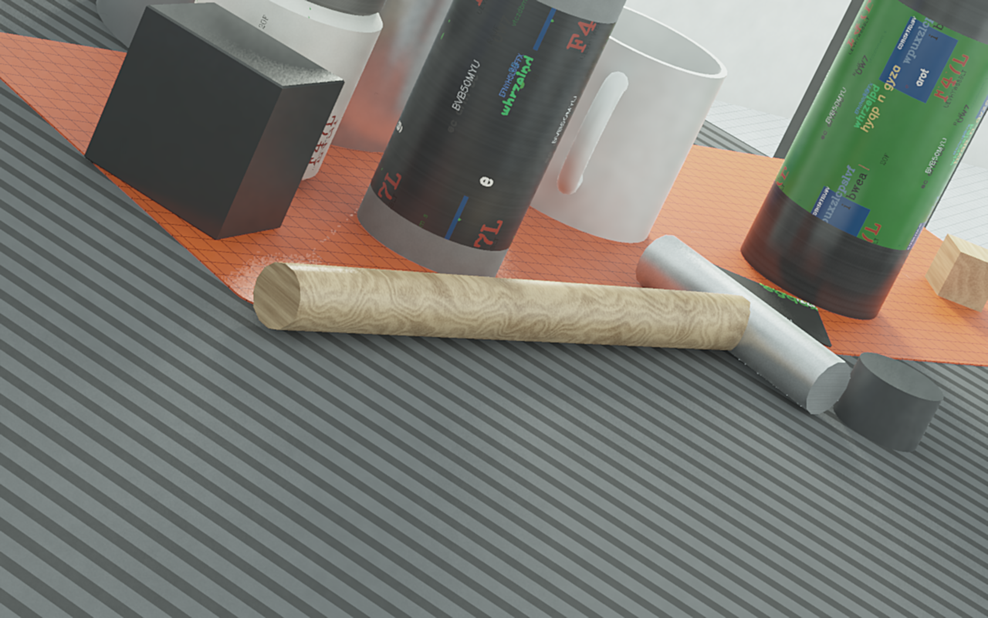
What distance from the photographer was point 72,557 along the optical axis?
82.2 centimetres

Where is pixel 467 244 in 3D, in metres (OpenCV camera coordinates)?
(-0.011, -0.027, 1.188)

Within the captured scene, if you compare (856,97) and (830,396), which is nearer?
(830,396)

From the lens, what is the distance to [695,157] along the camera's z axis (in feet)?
5.089

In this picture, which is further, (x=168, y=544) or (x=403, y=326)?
(x=403, y=326)

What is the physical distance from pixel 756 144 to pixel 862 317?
3.254 m

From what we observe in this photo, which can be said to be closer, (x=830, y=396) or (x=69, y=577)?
(x=69, y=577)

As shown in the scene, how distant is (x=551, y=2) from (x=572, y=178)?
0.158 m

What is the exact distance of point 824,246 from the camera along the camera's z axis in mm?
1381

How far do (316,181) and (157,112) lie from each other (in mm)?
131

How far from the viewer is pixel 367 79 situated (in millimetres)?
1277

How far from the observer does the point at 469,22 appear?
1165 millimetres

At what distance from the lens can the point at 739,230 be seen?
4.774 feet

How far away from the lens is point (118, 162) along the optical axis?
1123 millimetres

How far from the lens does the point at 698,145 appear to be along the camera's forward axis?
62.33 inches

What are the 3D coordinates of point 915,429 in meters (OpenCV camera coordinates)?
(0.183, 0.052, 1.241)

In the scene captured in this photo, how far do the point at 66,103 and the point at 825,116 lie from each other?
391 millimetres
